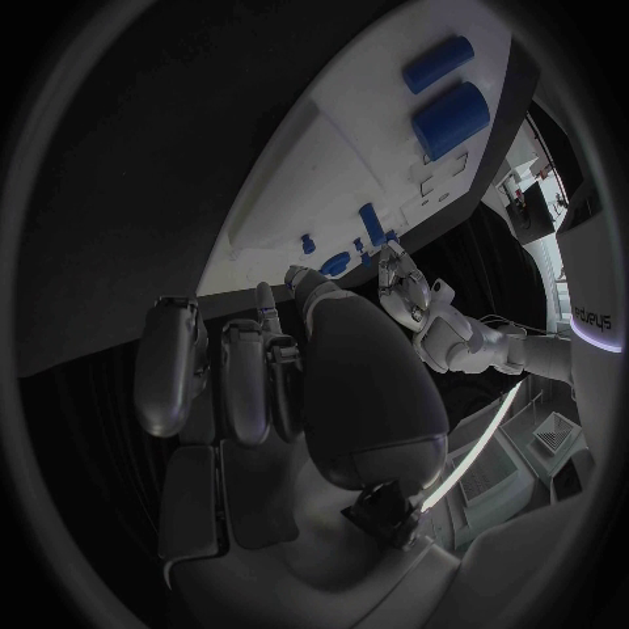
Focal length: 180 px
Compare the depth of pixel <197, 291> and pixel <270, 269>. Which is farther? Pixel <270, 269>.
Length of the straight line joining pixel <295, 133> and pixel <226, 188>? 6.0 cm.
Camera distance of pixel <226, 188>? 10.7 cm.
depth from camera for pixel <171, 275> 15.0 cm.
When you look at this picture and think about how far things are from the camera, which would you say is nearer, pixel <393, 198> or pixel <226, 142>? Pixel <226, 142>.
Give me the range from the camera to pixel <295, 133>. 8.1 cm.
